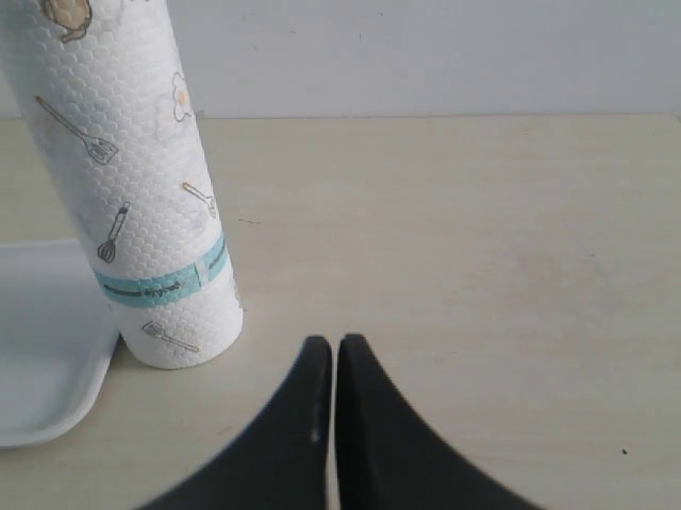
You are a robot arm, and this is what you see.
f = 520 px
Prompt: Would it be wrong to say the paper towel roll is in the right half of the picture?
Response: yes

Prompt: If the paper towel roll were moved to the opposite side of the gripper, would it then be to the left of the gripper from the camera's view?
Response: no

